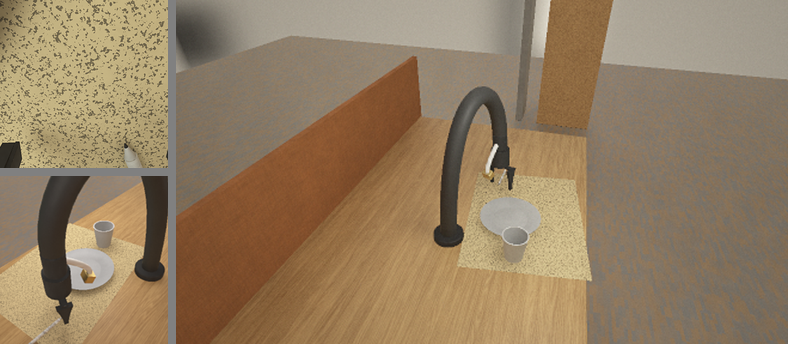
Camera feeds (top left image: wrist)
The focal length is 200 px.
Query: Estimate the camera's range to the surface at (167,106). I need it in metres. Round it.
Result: About 0.11m.
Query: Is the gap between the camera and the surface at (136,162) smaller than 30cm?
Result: Yes.
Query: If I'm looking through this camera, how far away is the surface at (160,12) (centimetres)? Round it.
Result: About 9cm.
